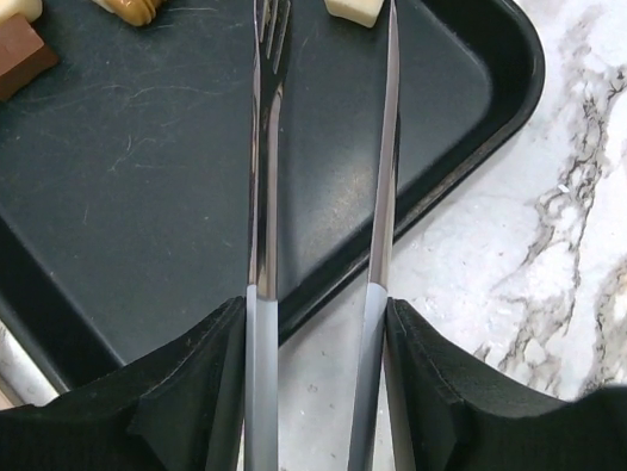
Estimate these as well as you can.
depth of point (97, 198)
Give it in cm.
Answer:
Around 21.9 cm.
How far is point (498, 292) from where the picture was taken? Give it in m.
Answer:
Roughly 0.198 m from the viewpoint.
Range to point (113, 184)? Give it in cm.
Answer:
The depth is 21.9 cm.
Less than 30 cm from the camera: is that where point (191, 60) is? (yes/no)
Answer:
Yes.
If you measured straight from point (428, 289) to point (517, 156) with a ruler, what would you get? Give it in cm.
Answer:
About 7.2 cm apart.
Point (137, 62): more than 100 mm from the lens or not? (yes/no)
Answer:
Yes.
